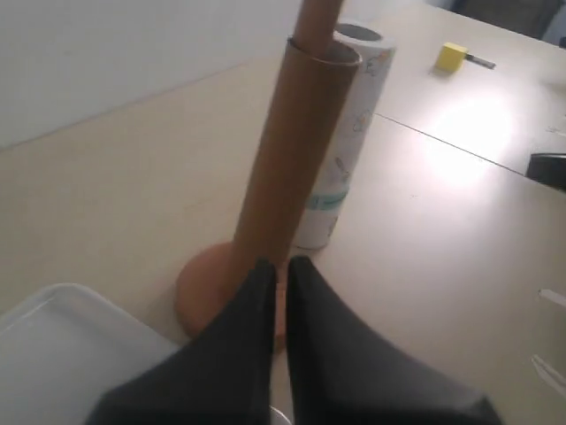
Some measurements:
How far ahead of the fingertips, along the approach axis, is the tube at pixel 292,158?
Approx. 19 cm.

